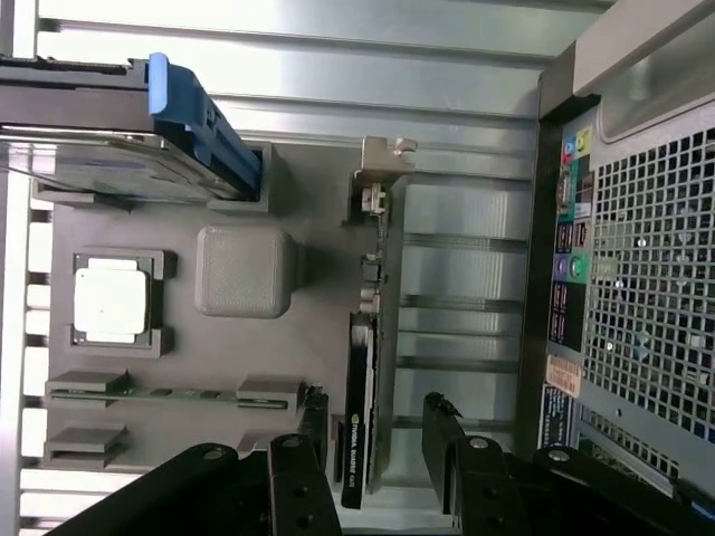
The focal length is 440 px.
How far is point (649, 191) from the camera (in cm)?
18.8
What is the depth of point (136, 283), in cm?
25.9
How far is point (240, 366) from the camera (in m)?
0.28
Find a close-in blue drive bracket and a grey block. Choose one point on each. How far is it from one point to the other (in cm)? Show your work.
Close-in blue drive bracket: pixel (180, 101), depth: about 12.1 cm
Grey block: pixel (247, 262), depth: about 13.5 cm
Offset in the image plane: about 4.7 cm
Depth offset = 13.5 - 12.1 = 1.4 cm
Distance = sqrt(offset in the image plane^2 + depth offset^2) = sqrt(4.7^2 + 1.4^2) = 4.9 cm
